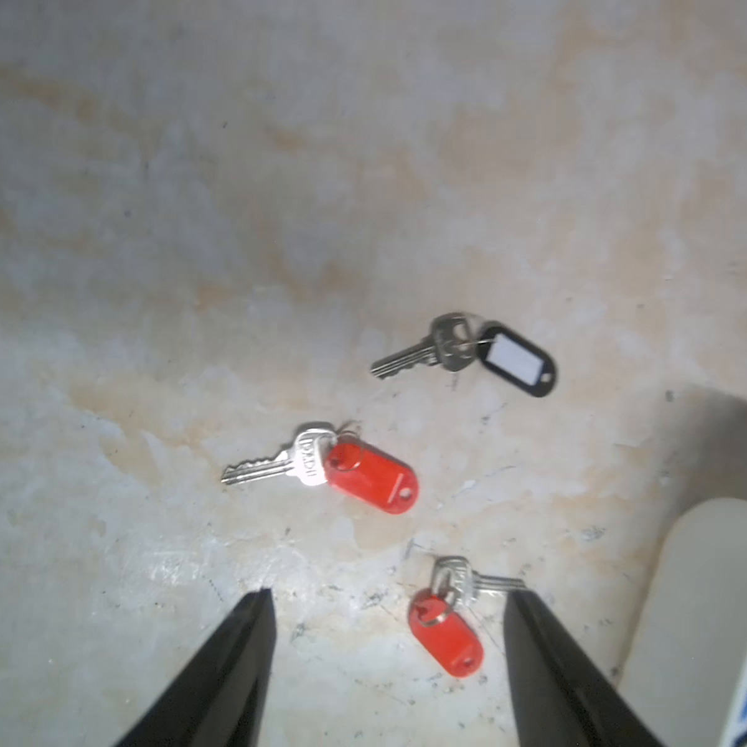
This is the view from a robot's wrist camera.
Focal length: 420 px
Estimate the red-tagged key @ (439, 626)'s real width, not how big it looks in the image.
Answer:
My estimate is 22 mm.
